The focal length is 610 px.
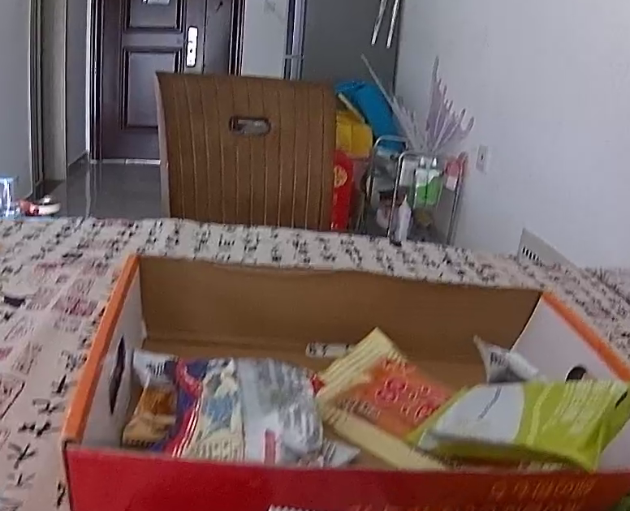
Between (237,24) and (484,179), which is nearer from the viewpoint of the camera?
(484,179)

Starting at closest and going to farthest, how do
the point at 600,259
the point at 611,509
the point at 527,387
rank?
the point at 611,509 < the point at 527,387 < the point at 600,259

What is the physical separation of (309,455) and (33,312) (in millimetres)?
300

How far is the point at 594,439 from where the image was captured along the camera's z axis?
240 mm

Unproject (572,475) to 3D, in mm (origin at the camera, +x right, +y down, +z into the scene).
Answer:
(121, 91, 245)

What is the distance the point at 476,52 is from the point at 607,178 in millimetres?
953

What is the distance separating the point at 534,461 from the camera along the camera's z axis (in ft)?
0.863

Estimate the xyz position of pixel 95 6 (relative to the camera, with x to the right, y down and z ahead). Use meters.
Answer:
(-1.594, -2.038, 4.293)

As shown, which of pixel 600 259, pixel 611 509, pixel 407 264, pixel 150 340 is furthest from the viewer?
pixel 600 259

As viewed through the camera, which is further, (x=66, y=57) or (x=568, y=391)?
(x=66, y=57)

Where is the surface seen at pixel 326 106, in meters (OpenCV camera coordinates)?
(0.034, -0.329, 1.319)

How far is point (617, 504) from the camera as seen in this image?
0.259 metres

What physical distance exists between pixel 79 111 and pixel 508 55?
10.916 ft

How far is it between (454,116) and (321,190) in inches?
46.68

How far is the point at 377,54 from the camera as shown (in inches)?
120.54

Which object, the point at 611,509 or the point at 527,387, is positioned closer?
the point at 611,509

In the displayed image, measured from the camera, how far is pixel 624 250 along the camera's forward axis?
1.238m

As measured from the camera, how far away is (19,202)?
2792 mm

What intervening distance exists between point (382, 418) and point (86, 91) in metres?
4.558

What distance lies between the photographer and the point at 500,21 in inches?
74.33

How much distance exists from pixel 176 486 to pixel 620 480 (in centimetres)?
20.8

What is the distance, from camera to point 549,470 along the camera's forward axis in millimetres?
243

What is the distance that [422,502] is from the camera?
23.7 centimetres
